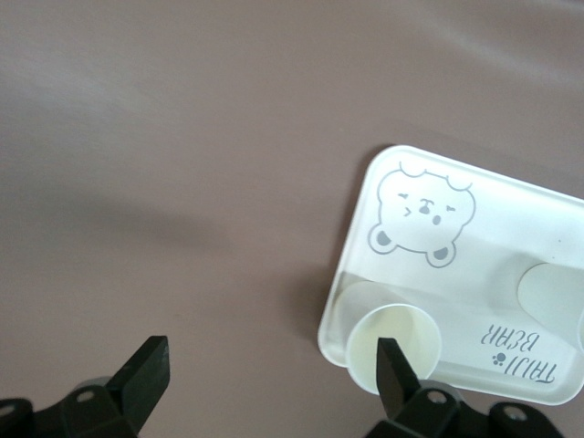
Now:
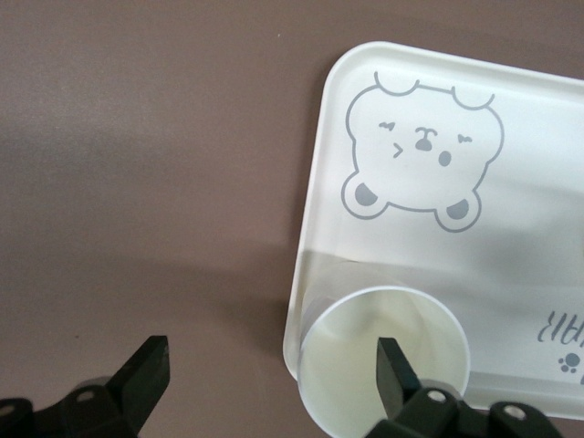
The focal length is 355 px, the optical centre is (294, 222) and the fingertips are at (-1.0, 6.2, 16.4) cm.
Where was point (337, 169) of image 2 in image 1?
[367, 220]
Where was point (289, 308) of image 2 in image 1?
[326, 308]
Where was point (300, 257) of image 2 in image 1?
[338, 276]
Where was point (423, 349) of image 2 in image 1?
[413, 342]
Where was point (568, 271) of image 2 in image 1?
[505, 299]
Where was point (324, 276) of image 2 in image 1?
[351, 289]
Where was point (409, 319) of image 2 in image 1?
[404, 323]
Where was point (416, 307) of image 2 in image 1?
[412, 316]
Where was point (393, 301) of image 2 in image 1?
[396, 310]
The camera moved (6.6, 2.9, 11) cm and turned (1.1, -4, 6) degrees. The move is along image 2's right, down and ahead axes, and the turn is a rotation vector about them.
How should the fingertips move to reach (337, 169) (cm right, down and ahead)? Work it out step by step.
Match in image 1: (367, 220)
Lens distortion: small
Corrected for the turn = (367, 220) rotated by (-1.1, 4, -6) degrees = (393, 218)
Disparity in x = 393 - 337 = 56 px
Pixels from centre = 393 - 294 = 99 px
Depth = (focal length × move right - pixels from centre × move ahead) / disparity = (355 × 6.6 - 99 × 11) / 56 = (2343 - 1089) / 56 = 1254 / 56 = 22.4 cm
Right of the camera = (x - centre x) × depth / focal length = (337 - 294) × 22.4 / 355 = 2.7 cm
Down from the camera = (y - centre y) × depth / focal length = (169 - 222) × 22.4 / 355 = -3.3 cm
From the fingertips = (right, down, depth) - fingertips = (2.7, -3.3, 22.4) - (-1.0, 6.2, 16.4) = (3.7, -9.5, 6.0) cm
Between the fingers? no
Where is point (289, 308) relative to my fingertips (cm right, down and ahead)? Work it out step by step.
Match in image 1: (326, 308)
Lens distortion: small
Corrected for the turn = (326, 308) rotated by (-1.1, 4, -6) degrees = (361, 311)
Disparity in x = 361 - 289 = 72 px
Pixels from centre = 361 - 294 = 67 px
Depth = (focal length × move right - pixels from centre × move ahead) / disparity = (355 × 6.6 - 67 × 11) / 72 = (2343 - 737) / 72 = 1606 / 72 = 22.3 cm
Right of the camera = (x - centre x) × depth / focal length = (289 - 294) × 22.3 / 355 = -0.3 cm
Down from the camera = (y - centre y) × depth / focal length = (308 - 222) × 22.3 / 355 = 5.4 cm
From the fingertips = (right, down, depth) - fingertips = (-0.3, 5.4, 22.3) - (-1.0, 6.2, 16.4) = (0.7, -0.8, 5.9) cm
Between the fingers? no
